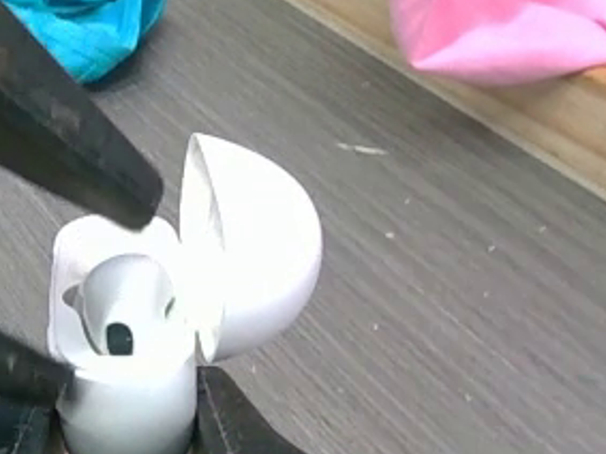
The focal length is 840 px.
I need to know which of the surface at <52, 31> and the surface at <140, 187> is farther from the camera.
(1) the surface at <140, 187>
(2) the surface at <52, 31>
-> (2)
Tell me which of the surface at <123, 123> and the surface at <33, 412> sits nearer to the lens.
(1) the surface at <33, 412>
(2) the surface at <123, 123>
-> (1)
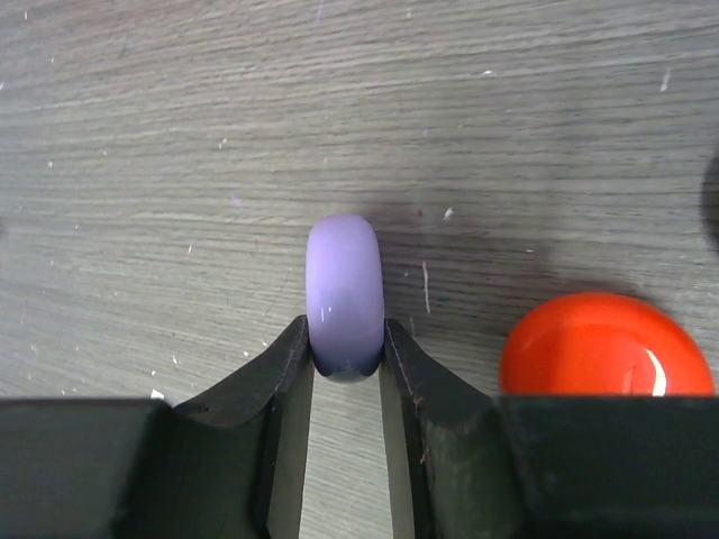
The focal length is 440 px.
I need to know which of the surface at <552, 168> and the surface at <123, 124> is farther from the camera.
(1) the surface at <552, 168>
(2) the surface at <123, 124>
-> (2)
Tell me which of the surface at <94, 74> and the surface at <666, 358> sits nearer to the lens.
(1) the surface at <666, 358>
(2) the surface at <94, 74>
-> (1)
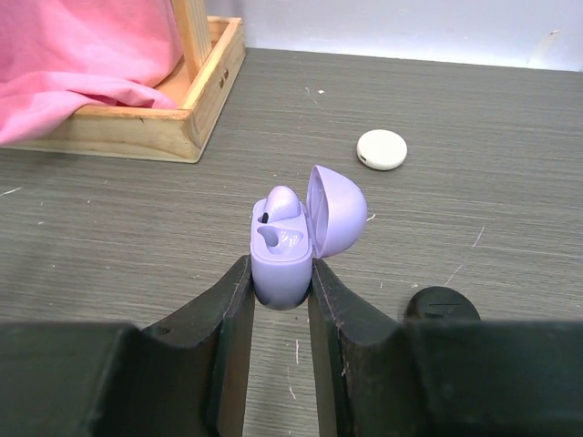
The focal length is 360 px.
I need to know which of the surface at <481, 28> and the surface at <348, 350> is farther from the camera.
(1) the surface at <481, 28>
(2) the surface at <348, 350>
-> (1)
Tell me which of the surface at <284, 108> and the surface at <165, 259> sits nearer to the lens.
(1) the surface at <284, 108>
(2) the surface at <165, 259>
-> (2)
